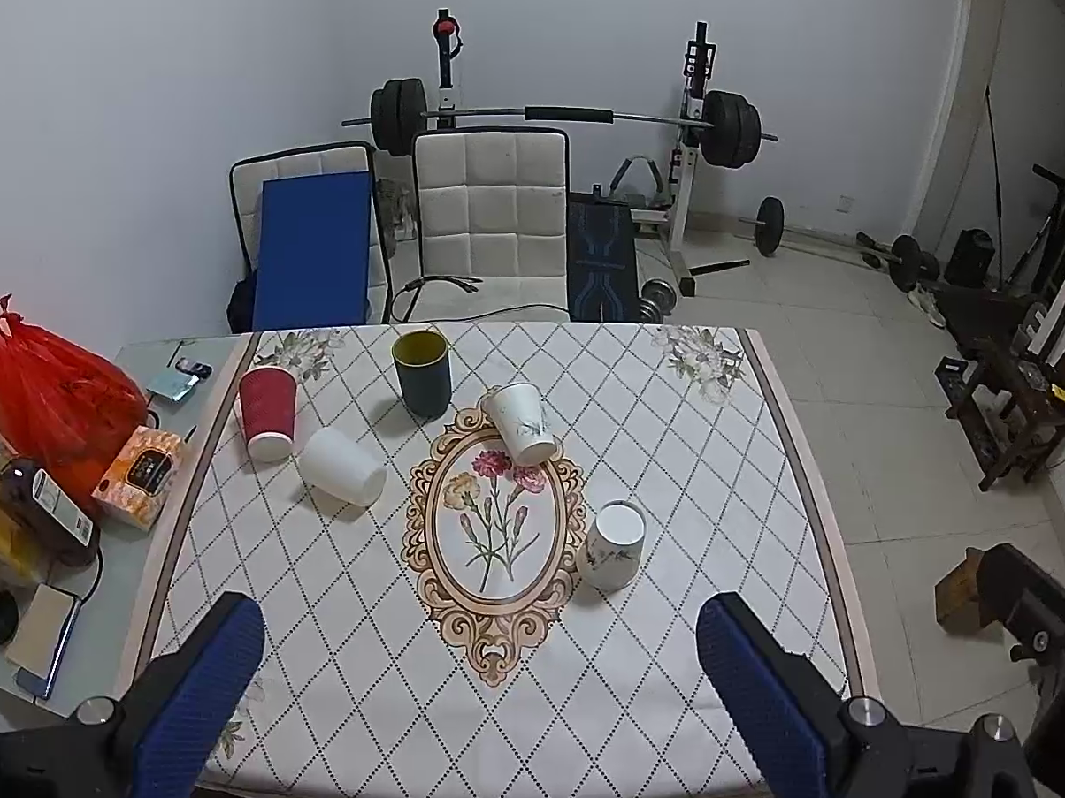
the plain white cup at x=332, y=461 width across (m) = 0.07
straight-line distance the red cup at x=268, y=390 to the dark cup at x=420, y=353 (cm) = 22
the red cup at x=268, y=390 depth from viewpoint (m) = 0.73
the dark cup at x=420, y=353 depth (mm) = 742
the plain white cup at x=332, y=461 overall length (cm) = 11
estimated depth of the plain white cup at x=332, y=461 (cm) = 65
